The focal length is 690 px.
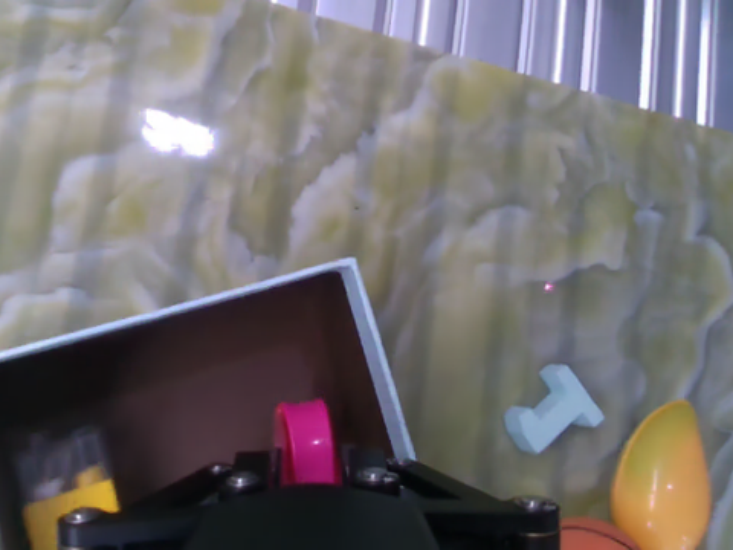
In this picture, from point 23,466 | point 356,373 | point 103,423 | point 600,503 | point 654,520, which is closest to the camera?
point 23,466

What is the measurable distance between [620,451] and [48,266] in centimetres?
29.2

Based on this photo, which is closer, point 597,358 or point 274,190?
point 274,190

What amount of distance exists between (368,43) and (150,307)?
169 mm

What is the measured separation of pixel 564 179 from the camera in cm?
37.4

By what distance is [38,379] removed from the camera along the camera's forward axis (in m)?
0.28

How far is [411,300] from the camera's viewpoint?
339 mm

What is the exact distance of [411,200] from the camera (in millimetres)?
345

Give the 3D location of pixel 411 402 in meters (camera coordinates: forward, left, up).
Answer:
(0.332, -0.021, -0.061)

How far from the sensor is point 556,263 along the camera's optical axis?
367 mm

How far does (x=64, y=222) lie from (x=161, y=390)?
0.08 meters

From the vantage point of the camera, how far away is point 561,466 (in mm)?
353

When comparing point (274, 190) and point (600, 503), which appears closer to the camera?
point (274, 190)

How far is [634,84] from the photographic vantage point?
39.9 centimetres

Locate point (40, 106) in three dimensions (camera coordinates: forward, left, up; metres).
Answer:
(0.292, 0.142, 0.073)

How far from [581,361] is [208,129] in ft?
0.72

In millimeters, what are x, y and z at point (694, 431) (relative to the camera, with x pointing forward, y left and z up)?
(350, -159, -76)

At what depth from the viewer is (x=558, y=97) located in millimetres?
380

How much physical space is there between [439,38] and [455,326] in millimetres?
149

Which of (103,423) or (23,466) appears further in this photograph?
(103,423)

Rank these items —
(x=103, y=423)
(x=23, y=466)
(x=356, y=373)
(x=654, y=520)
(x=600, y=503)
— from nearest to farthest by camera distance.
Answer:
(x=23, y=466), (x=103, y=423), (x=356, y=373), (x=654, y=520), (x=600, y=503)

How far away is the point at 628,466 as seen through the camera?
34.3 centimetres

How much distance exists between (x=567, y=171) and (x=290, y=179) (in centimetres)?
15.1
